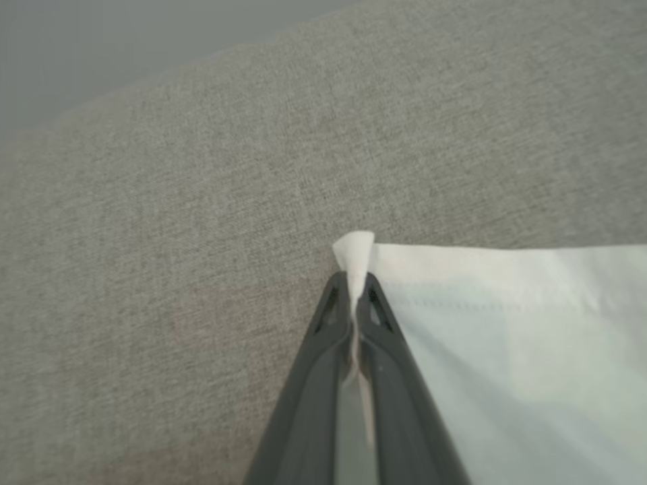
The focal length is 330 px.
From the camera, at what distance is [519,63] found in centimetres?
11.6

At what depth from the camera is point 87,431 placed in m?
0.10

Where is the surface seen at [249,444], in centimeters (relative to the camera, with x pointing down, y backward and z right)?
(5.4, -9.2, -2.0)

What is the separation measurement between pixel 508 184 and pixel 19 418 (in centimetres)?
17.1

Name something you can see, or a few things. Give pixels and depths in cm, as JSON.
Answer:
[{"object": "white sleeve", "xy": [571, 351], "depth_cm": 8.4}]

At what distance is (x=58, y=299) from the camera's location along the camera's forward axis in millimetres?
122

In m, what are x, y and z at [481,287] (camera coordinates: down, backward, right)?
(0.013, -0.093, 0.045)

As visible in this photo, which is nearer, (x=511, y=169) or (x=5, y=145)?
(x=511, y=169)

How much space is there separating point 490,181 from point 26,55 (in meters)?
0.44

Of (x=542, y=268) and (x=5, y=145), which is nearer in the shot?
(x=542, y=268)

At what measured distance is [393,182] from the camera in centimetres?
10.8

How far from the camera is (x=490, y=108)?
0.11 m

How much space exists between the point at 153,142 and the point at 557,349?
0.16 m

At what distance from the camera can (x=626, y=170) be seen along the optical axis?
9.3 cm

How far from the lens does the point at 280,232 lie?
11.1cm

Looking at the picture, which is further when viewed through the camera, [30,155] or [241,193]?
[30,155]

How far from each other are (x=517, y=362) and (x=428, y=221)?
4.7cm

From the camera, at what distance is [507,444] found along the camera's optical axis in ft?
0.27
